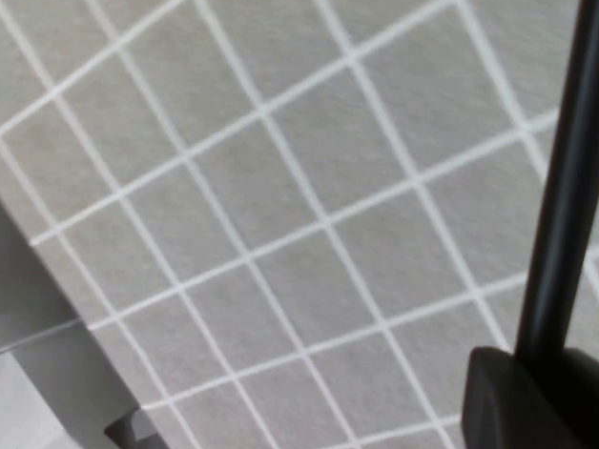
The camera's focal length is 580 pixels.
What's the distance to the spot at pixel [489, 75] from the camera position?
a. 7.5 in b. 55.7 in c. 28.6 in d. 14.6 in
a
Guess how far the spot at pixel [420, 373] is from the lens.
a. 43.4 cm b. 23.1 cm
b
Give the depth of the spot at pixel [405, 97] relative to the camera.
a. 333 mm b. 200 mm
b
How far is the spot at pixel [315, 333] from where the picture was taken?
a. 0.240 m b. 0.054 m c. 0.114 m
a
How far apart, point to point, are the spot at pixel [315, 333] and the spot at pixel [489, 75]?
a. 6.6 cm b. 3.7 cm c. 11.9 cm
c
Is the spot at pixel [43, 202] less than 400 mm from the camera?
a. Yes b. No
a
